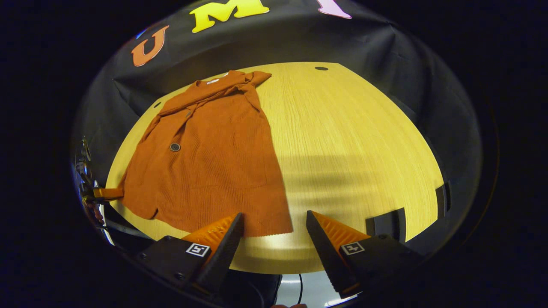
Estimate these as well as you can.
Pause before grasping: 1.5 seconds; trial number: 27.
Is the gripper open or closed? Open
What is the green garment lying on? It's rusty orange, on a table
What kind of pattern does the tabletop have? Pale wood grain
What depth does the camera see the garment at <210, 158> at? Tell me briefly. About 214mm from the camera.
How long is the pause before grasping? The pause before grasping is 1.5 seconds.
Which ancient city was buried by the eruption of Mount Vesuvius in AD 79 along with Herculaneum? Pompeii was buried by the eruption along with Herculaneum.
